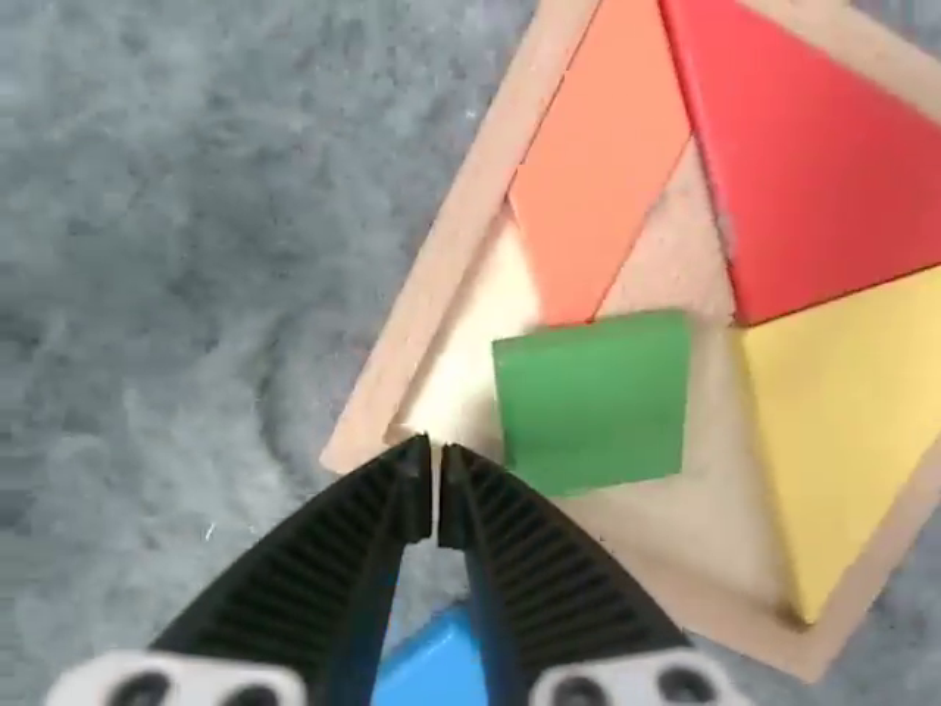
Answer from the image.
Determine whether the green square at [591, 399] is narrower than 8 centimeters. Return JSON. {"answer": true}
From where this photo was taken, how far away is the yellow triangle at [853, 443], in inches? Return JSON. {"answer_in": 5.5}
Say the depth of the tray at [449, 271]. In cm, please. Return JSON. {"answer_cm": 13.2}
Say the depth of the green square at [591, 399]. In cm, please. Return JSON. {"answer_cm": 13.5}
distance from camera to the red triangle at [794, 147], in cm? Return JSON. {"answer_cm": 12.9}
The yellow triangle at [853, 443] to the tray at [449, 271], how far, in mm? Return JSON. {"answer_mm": 92}
